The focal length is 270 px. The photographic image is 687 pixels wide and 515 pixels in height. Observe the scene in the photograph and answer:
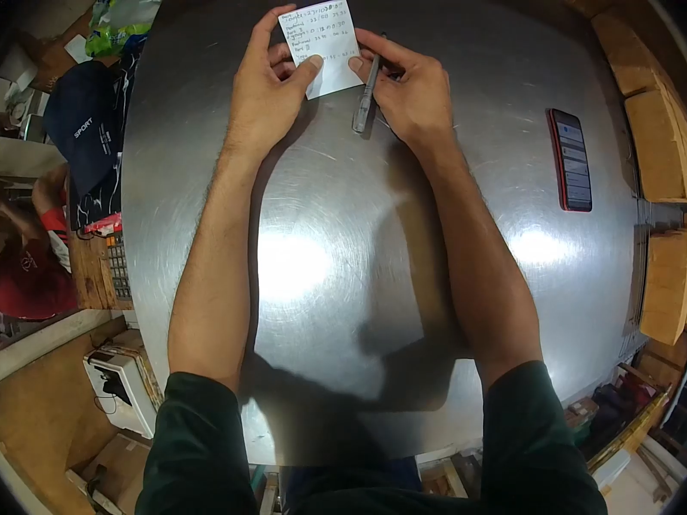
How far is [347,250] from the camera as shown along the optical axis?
0.29m

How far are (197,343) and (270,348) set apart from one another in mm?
99

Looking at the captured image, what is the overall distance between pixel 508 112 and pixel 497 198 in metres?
0.14

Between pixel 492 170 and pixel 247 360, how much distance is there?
15.40 inches

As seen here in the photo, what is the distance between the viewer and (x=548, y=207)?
0.29 metres

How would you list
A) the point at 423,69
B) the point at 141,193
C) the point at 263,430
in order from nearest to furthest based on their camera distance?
the point at 423,69 < the point at 141,193 < the point at 263,430

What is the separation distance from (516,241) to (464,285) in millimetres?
116

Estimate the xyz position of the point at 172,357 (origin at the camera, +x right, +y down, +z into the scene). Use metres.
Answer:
(-0.176, 0.103, 0.215)

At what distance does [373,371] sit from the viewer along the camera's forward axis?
12.01 inches

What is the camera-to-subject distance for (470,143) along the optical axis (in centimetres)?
28.5

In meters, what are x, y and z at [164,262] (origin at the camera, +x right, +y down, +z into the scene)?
(-0.221, 0.005, 0.273)

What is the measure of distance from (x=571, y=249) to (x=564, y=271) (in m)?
0.04

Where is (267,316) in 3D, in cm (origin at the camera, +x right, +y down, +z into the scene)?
(-8.8, 6.9, 29.4)

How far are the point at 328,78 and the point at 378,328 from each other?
0.970 ft

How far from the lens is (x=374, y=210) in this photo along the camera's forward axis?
28.4 centimetres

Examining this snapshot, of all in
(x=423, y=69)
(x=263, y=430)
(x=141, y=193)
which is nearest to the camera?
(x=423, y=69)

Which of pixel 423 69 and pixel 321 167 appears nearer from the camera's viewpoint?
pixel 423 69

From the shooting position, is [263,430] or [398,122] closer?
[398,122]

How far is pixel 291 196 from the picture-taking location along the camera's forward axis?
0.28 metres

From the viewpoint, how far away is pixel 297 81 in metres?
0.20

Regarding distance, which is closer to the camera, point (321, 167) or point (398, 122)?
point (398, 122)

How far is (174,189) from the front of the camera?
0.878ft

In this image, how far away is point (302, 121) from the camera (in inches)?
10.44
